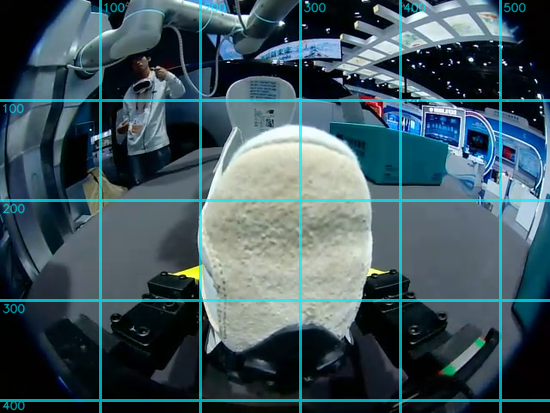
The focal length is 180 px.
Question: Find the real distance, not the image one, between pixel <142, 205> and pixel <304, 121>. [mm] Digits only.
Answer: 2495

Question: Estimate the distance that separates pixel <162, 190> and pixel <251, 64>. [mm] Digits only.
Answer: 2598

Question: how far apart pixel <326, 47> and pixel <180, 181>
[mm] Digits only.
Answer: 6523

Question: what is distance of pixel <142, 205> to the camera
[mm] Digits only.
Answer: 268

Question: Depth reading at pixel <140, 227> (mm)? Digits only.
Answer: 206

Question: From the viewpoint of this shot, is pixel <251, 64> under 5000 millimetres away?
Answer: yes

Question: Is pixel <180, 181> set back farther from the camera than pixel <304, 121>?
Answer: no

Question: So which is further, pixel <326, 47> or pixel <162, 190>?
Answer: pixel <326, 47>

